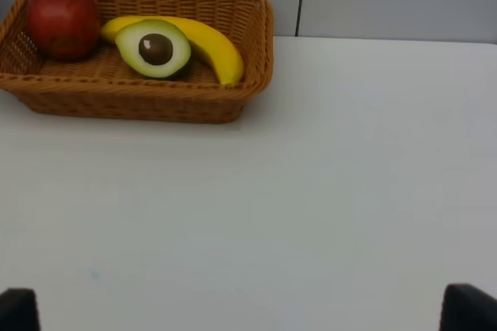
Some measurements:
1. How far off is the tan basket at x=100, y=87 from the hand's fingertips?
16.0 inches
